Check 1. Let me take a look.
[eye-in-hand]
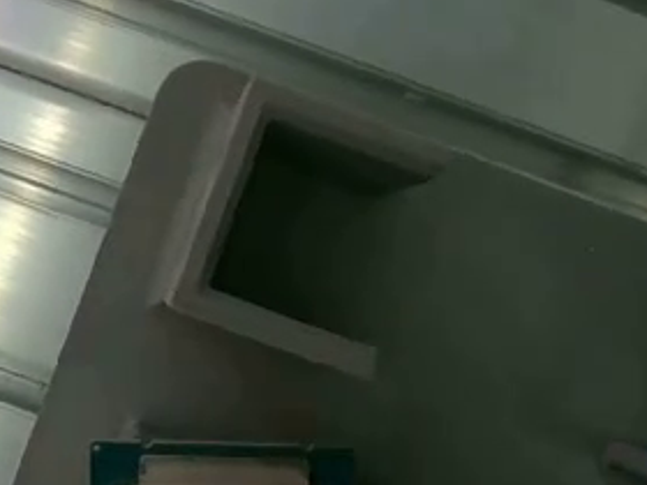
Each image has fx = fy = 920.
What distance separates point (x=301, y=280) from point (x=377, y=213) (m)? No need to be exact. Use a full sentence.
As the crow flies, point (x=301, y=280) to point (x=377, y=213) is 0.02 m.
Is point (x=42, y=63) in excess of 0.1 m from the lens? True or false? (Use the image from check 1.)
True.
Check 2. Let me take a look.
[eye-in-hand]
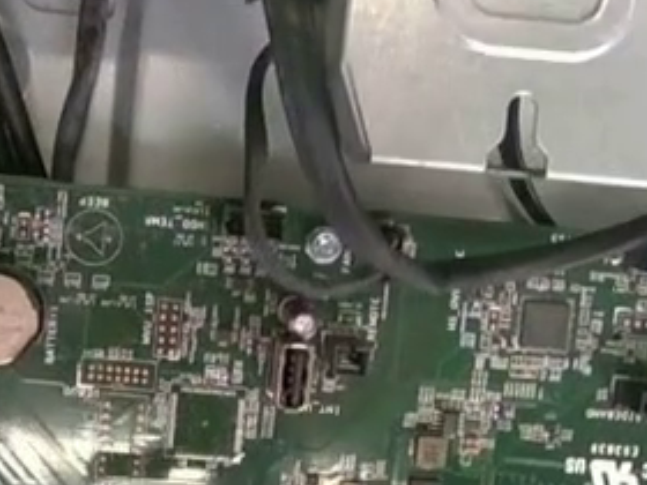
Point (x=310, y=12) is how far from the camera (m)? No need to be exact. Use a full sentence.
Point (x=310, y=12) has a depth from the camera of 0.13 m.
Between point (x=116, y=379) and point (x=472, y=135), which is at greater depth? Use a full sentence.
Of point (x=116, y=379) and point (x=472, y=135), the one sitting further away is point (x=116, y=379).
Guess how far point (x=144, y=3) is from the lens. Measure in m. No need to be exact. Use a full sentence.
Relative to the camera, point (x=144, y=3) sits at a depth of 0.21 m.
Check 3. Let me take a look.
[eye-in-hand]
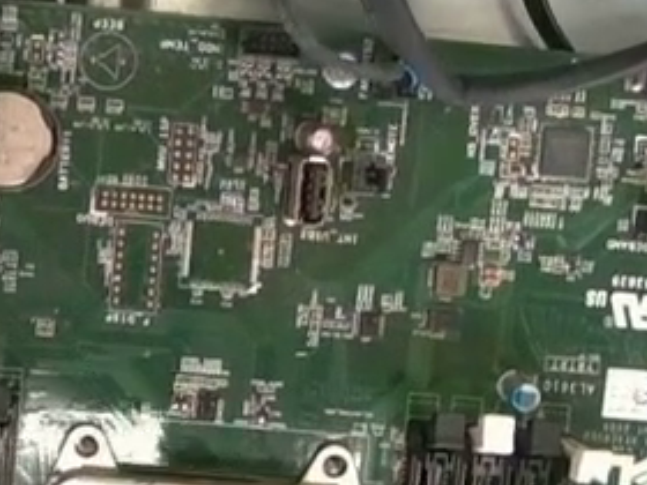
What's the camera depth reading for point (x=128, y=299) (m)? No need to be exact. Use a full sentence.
From the lens, point (x=128, y=299) is about 0.20 m away.
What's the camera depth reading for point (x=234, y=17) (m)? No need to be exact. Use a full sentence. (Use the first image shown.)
The distance from the camera to point (x=234, y=17) is 0.18 m.
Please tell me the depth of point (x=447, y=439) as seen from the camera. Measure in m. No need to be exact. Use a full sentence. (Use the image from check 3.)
Relative to the camera, point (x=447, y=439) sits at a depth of 0.20 m.
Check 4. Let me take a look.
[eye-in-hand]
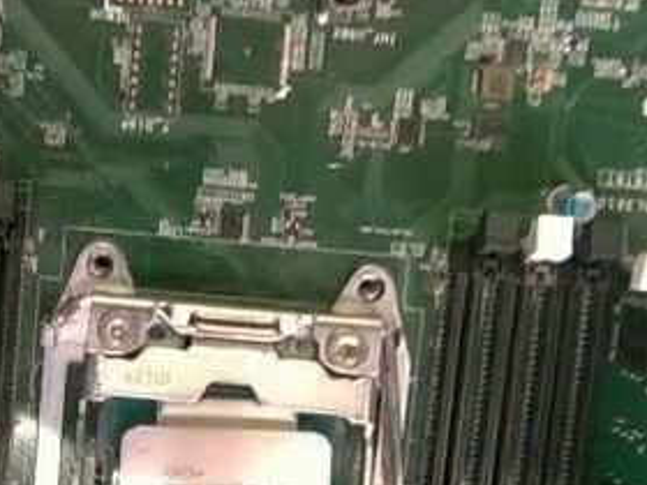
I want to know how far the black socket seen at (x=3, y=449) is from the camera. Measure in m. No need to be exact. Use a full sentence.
From the viewpoint of this photo, the black socket seen at (x=3, y=449) is 0.18 m away.
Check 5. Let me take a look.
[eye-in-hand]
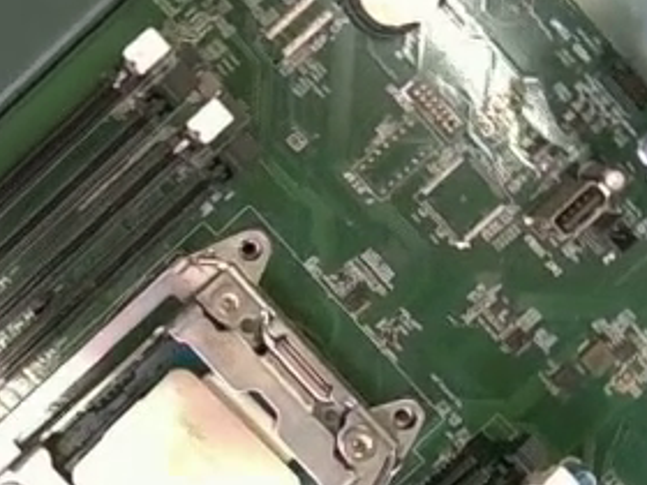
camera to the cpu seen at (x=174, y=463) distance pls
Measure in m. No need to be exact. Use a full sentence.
From the look of it, the cpu seen at (x=174, y=463) is 0.21 m from the camera.
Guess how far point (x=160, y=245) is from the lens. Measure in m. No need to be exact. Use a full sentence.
From where the picture was taken, point (x=160, y=245) is about 0.22 m away.
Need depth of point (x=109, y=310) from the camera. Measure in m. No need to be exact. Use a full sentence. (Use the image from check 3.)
In camera coordinates, point (x=109, y=310) has a depth of 0.20 m.
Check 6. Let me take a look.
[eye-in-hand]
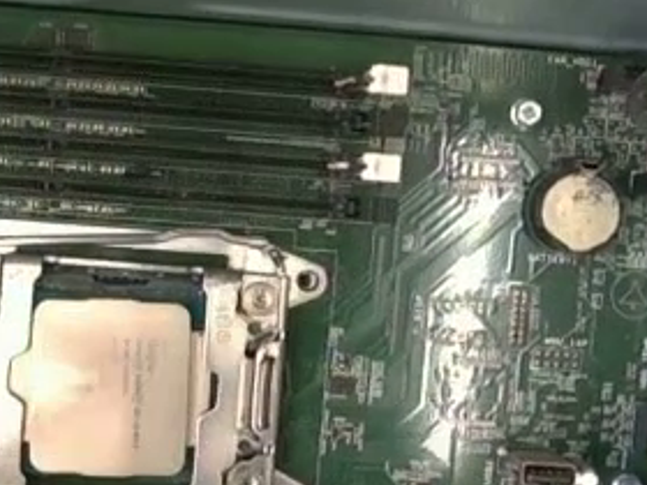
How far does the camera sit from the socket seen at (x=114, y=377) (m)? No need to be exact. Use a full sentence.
The z-distance from the camera to the socket seen at (x=114, y=377) is 0.22 m.
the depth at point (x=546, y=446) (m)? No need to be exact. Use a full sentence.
The distance from the camera to point (x=546, y=446) is 0.25 m.
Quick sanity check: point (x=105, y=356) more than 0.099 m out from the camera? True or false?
True.
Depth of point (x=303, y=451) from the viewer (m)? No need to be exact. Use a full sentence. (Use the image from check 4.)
The z-distance from the camera to point (x=303, y=451) is 0.19 m.
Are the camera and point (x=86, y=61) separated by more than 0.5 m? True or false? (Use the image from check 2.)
False.
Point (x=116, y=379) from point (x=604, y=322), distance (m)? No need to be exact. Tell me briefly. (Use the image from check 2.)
Straight-line distance, point (x=116, y=379) to point (x=604, y=322): 0.11 m.
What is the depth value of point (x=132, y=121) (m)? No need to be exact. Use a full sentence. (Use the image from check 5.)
From where the picture was taken, point (x=132, y=121) is about 0.21 m away.
